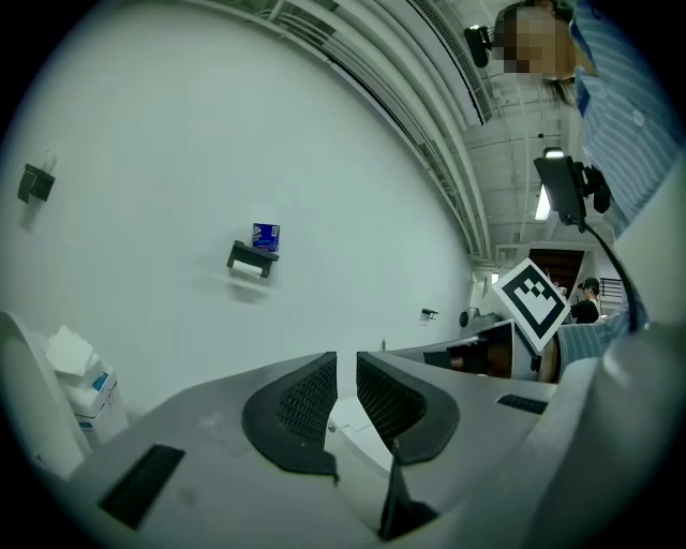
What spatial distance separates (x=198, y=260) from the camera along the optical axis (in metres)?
0.473

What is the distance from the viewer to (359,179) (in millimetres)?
951

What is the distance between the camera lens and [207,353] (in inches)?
19.35

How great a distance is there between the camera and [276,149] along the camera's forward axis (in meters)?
0.610

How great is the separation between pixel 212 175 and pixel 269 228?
0.337 m

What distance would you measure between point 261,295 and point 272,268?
125 millimetres

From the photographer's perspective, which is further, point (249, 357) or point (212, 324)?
point (249, 357)

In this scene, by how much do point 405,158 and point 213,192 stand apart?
5.263 ft

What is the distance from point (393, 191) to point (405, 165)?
1.392 ft

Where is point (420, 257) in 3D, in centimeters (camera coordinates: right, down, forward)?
(76.4, -16.5, 154.6)

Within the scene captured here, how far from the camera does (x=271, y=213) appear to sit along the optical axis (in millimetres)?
638

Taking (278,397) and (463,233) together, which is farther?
(463,233)

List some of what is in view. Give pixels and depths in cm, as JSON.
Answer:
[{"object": "holder", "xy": [254, 260], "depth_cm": 60.9}, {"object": "blue-wrapped roll", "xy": [265, 237], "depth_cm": 53.9}]

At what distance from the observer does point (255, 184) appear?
1.901 feet

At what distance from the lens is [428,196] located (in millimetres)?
1644

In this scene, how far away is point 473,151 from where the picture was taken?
4.498 ft

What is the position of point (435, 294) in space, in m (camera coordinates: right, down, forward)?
(1.152, 0.257, 1.897)

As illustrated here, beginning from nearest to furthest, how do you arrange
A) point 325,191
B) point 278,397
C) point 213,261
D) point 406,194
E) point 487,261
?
point 278,397 < point 213,261 < point 325,191 < point 406,194 < point 487,261
